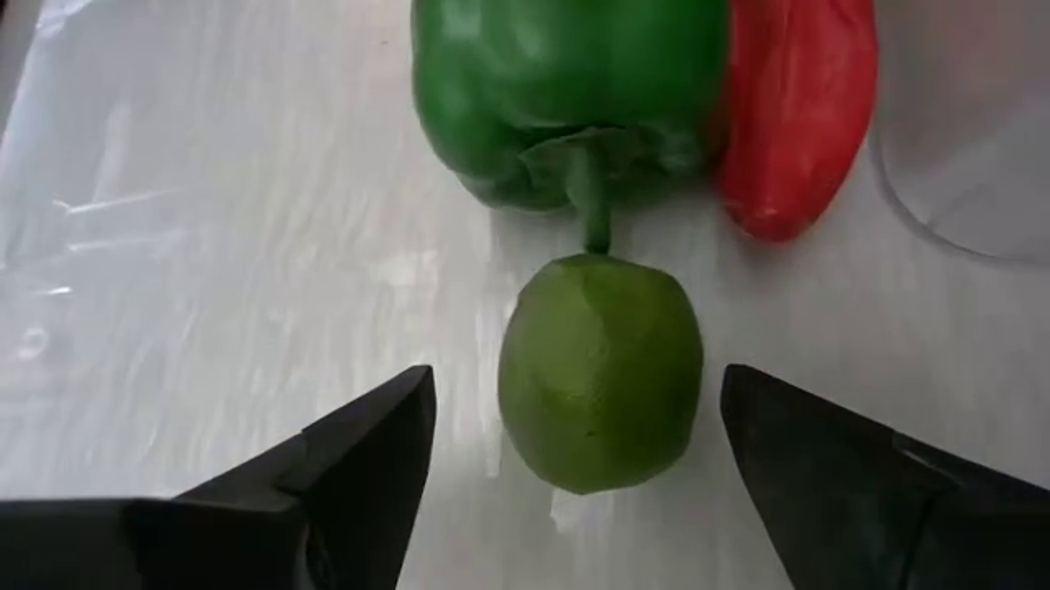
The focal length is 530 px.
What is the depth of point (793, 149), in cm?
12.1
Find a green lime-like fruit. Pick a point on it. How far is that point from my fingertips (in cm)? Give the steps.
Where the fingertips would meet: pixel (579, 393), depth ≈ 11.0 cm
Green lime-like fruit: pixel (602, 349), depth ≈ 10.0 cm
Forward = object depth − fingertip depth = 10.0 − 11.0 = -1.0 cm
Right of the fingertips ≈ 0.4 cm
Down from the fingertips ≈ -1.0 cm
Distance = √(forward² + right² + down²) = √((-1.0)² + 0.4² + (-1.0)²) = 1.5 cm
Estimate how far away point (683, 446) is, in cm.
11.3
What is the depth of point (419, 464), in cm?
9.4
